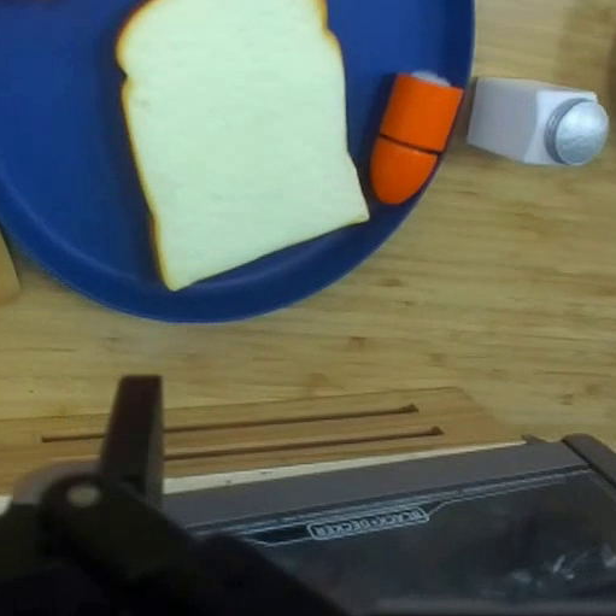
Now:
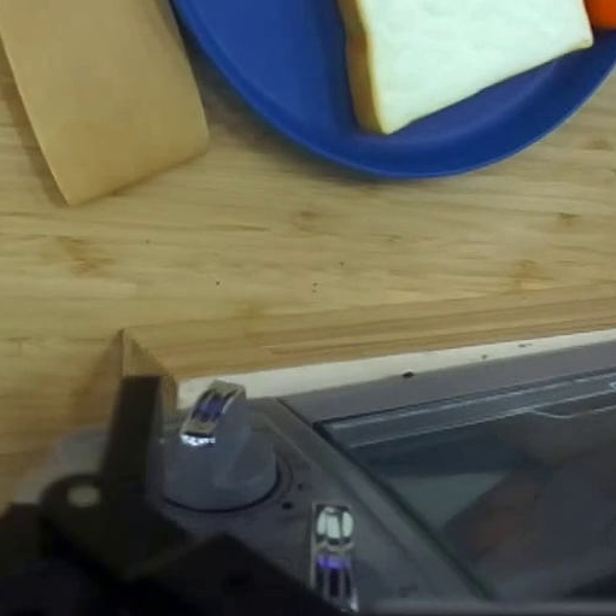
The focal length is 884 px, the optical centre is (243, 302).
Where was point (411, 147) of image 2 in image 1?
[204, 293]
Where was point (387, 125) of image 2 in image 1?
[173, 285]
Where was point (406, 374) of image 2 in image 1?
hidden
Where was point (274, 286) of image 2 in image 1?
[83, 392]
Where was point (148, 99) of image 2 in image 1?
out of view
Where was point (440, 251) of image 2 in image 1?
[237, 366]
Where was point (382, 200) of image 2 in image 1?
[183, 328]
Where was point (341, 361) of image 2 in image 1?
hidden
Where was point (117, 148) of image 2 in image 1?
out of view
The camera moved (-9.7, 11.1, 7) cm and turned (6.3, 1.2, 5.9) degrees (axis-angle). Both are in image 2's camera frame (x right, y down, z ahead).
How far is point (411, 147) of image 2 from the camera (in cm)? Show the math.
Same point in image 1: (204, 293)
Lens distortion: small
Without the rotation = (204, 293) rotated by (-6.3, -1.2, -5.9) degrees = (189, 395)
Disparity in y = 395 - 147 = 248 px
Pixels from centre = 395 - 302 = 93 px
Depth = (focal length * move down - pixels from centre * move ahead) / disparity = (884 * 11.1 - 93 * 7) / 248 = (9812.4 - 651) / 248 = 9161.4 / 248 = 36.9 cm
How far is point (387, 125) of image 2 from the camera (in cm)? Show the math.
Same point in image 1: (173, 285)
Lens distortion: small
Without the rotation = (173, 285) rotated by (-6.3, -1.2, -5.9) degrees = (158, 391)
Disparity in y = 391 - 125 = 266 px
Pixels from centre = 391 - 302 = 89 px
Depth = (focal length * move down - pixels from centre * move ahead) / disparity = (884 * 11.1 - 89 * 7) / 266 = (9812.4 - 623) / 266 = 9189.4 / 266 = 34.5 cm
